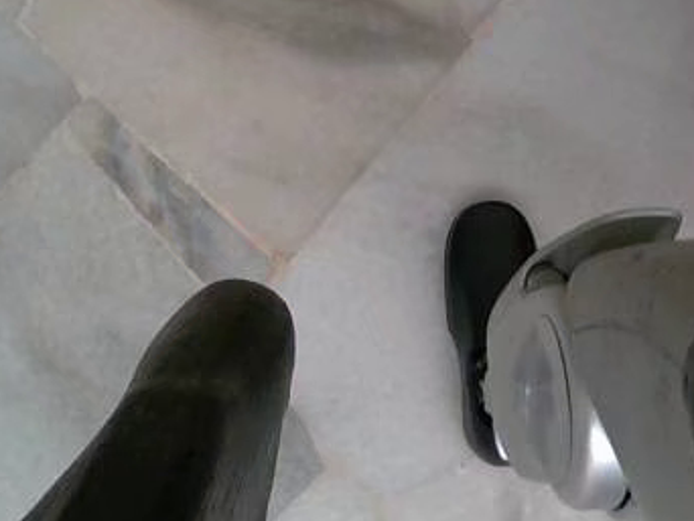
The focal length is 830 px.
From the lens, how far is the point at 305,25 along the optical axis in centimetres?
64.3

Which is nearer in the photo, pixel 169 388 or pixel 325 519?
pixel 169 388

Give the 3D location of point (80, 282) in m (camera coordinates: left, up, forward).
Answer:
(0.203, -0.019, 0.662)

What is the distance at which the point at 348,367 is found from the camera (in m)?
0.639

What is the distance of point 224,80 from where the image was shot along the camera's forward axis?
64.9 cm

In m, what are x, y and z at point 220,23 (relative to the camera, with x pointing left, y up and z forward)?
(0.093, 0.177, 0.649)

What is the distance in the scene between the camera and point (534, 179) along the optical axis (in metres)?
0.626

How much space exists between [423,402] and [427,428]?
0.021 meters

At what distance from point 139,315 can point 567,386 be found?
1.445 feet

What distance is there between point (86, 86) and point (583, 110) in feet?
1.231

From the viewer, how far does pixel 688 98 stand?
24.15 inches

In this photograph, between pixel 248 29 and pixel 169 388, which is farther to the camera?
pixel 248 29

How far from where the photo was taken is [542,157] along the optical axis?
62.5 cm

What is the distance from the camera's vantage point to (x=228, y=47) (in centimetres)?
64.9

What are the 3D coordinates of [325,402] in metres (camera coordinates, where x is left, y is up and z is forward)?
(0.016, -0.110, 0.641)

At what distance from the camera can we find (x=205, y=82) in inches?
25.60

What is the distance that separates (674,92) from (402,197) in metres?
0.220

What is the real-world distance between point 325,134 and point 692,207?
0.933ft

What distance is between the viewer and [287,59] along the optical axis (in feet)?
2.114

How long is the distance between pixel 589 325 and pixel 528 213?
41.3cm
